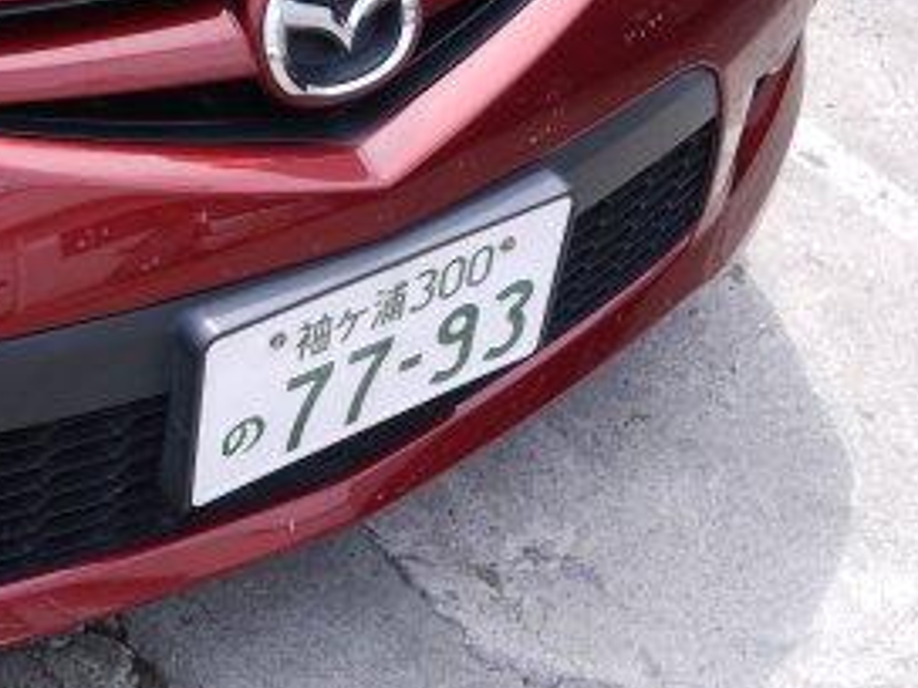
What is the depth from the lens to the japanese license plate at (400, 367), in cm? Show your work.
Edge pixels: (190, 504), (570, 196)
True size across the view ≈ 36.1 cm
Apparent size = √((570 − 190)² + (504 − 196)²) = 489 px
Focal length ≈ 1950 px
Distance = focal length × true size / apparent size = 1950 × 36.1 / 489 = 144.0 cm
